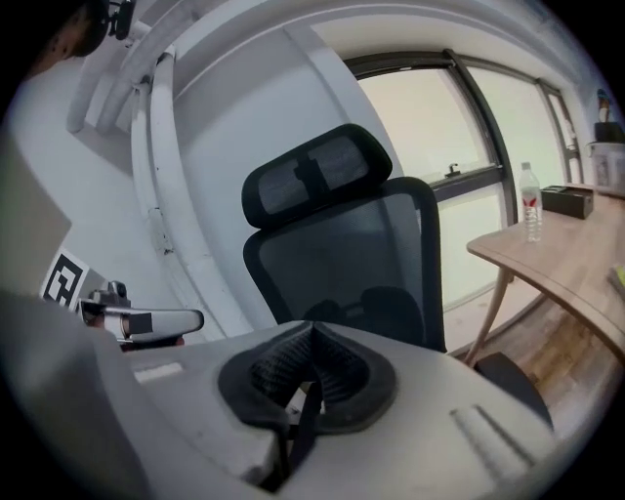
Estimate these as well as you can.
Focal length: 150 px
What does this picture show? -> A fisheye view of a room with a black mesh office chair, a light wooden table holding a bottle and a dark box, large windows, and grey robot or gripper parts in the foreground.
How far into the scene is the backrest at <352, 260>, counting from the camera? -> It's 34.7 cm away.
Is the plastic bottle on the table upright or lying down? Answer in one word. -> Upright
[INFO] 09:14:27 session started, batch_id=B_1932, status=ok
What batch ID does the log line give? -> The batch ID in the log line is B_1932.
